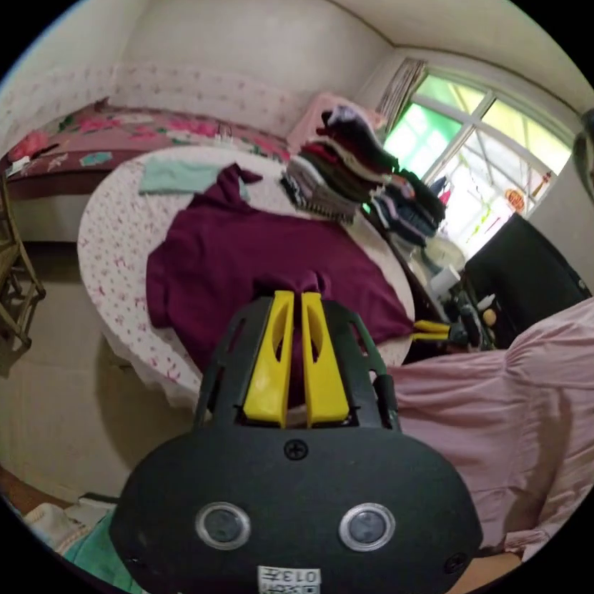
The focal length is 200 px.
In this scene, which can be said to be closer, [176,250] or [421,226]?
[176,250]

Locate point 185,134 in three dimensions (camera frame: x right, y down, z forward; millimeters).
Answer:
(-789, -1144, 1007)

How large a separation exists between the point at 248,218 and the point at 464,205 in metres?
4.480

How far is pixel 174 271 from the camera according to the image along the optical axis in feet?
1.084

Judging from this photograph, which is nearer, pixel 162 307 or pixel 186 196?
pixel 162 307

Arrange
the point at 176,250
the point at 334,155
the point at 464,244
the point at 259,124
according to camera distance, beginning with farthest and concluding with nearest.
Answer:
the point at 464,244 > the point at 259,124 > the point at 334,155 > the point at 176,250

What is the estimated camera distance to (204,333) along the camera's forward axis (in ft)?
0.970

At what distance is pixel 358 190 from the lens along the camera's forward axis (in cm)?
74.9

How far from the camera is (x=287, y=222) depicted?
0.619 meters

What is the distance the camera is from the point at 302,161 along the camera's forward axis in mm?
716

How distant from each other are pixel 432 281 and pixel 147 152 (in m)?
1.582

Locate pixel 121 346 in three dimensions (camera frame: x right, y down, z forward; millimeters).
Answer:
(-264, 75, 230)

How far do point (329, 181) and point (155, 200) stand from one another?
586 millimetres

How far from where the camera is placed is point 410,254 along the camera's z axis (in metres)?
0.997

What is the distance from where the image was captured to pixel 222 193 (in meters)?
0.542

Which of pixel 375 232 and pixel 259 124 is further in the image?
pixel 259 124

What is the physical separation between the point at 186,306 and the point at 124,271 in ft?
0.484

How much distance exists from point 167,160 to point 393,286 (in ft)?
3.121

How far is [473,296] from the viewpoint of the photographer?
919mm

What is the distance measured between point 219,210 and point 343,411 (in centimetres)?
55.0

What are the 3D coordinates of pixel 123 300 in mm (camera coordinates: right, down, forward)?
(-293, 7, 265)

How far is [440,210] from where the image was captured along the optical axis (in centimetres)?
87.1

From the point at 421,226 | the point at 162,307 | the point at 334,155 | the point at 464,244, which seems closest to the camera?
the point at 162,307
